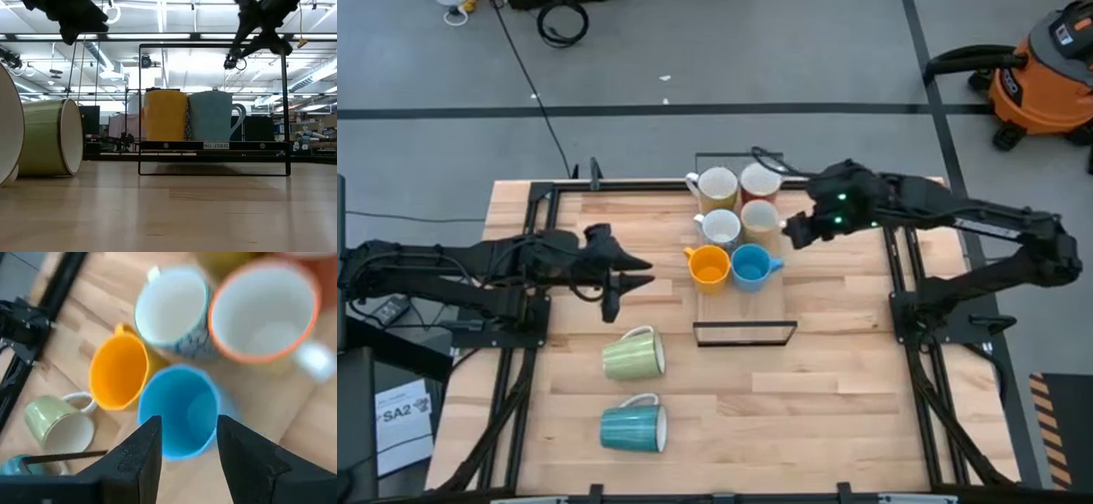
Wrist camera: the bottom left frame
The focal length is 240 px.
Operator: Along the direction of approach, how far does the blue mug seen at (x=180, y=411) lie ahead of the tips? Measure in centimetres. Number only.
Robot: 16.5
